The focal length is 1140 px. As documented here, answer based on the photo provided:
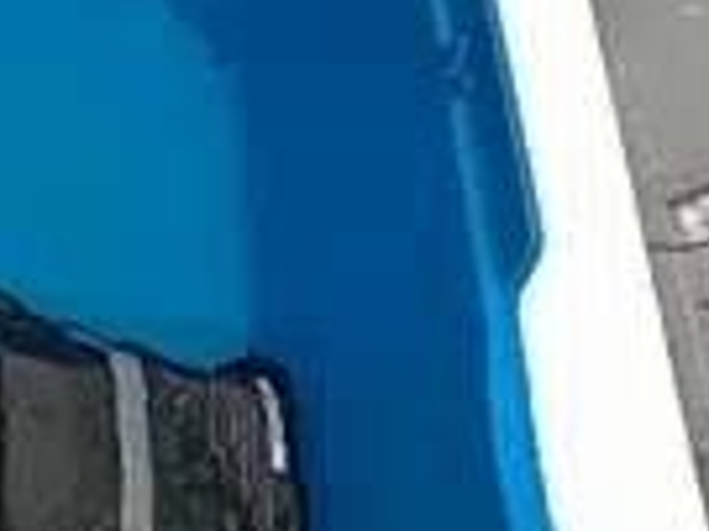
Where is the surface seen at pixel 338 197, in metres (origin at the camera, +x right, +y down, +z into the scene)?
(-0.005, -0.017, 0.283)

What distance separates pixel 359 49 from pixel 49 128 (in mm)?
81

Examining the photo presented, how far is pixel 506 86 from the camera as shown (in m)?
0.271

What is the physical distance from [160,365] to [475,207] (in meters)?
0.079

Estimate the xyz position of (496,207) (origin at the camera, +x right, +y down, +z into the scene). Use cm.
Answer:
(3.1, -1.3, 26.4)

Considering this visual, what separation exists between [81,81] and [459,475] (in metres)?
0.129

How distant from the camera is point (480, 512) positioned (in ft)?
0.795

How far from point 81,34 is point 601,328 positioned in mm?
220

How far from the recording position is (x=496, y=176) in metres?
0.266

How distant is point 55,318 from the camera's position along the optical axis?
245 mm

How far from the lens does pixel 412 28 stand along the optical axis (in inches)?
11.04

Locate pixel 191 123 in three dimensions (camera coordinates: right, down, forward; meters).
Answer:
(-0.043, -0.038, 0.297)

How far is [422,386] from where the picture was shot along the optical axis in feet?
0.843

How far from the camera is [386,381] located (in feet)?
0.862

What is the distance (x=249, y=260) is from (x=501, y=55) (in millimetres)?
81

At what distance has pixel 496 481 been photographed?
24.1 cm

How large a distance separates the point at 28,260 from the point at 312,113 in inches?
3.36

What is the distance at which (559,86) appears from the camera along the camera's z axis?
45.4 cm
